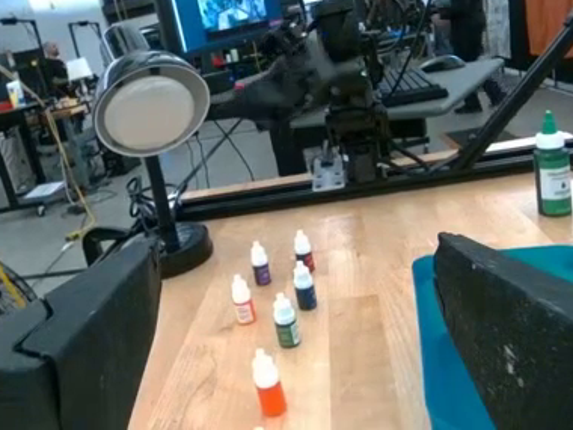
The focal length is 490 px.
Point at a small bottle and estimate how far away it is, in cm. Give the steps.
Position in the image: (285, 319)
Edge pixels: (281, 292), (290, 348)
Apparent span = √((290 - 281)² + (348 - 292)²) = 57 px
Real span ≈ 4.9 cm
Distance = focal length · real span / apparent span = 490 · 4.9 / 57 = 42.1 cm
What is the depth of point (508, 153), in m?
0.76
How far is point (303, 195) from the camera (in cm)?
77.3
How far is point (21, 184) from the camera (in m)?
3.83
